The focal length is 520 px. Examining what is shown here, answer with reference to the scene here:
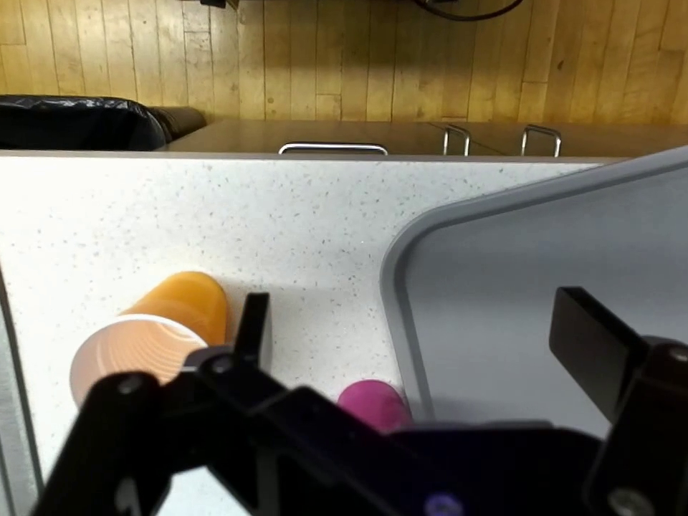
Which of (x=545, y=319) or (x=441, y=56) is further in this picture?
(x=441, y=56)

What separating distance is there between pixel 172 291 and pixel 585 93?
1164 mm

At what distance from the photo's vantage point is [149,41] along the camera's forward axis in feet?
3.722

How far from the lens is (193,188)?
0.378 m

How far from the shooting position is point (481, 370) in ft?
1.437

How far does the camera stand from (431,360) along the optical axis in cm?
43.3

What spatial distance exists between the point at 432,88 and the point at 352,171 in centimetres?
90.0

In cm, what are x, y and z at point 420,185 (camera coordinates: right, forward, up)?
(5.6, 38.7, 5.3)

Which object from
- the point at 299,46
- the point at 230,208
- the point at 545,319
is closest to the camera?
the point at 230,208

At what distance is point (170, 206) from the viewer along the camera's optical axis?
382 millimetres

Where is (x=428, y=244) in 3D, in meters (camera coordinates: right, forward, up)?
(0.064, 0.400, 0.011)

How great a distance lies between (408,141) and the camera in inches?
33.79

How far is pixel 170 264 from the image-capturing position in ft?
1.299

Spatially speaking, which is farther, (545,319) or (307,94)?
(307,94)

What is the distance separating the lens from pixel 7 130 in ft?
2.293

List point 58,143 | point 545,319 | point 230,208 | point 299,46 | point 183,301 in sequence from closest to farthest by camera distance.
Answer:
1. point 183,301
2. point 230,208
3. point 545,319
4. point 58,143
5. point 299,46

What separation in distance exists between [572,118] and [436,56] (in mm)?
352

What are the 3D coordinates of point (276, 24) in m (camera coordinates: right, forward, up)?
(-0.150, 1.137, 0.514)

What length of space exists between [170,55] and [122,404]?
120.5cm

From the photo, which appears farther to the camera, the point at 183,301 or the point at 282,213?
the point at 282,213

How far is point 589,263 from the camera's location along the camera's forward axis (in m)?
0.412

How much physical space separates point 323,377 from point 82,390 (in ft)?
0.628

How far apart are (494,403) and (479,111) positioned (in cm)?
91.6
